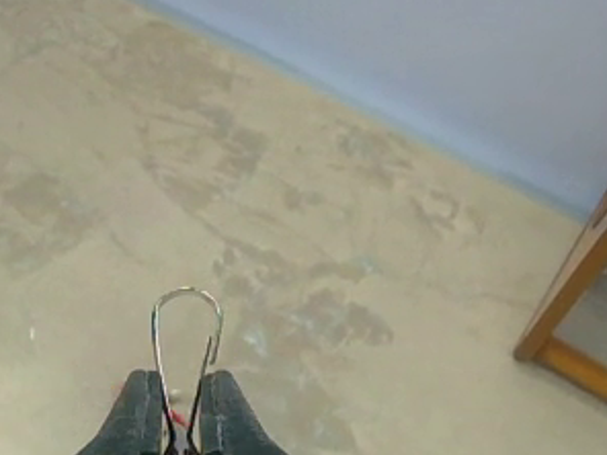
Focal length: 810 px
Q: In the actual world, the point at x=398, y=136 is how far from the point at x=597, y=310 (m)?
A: Roughly 0.200 m
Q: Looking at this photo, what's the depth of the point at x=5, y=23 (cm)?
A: Roughly 68.5 cm
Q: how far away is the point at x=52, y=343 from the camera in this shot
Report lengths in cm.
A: Roughly 47.5 cm
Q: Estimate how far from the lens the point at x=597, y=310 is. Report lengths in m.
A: Roughly 0.571 m
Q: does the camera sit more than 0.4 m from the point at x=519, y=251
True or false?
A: True
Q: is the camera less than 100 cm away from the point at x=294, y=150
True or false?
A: True
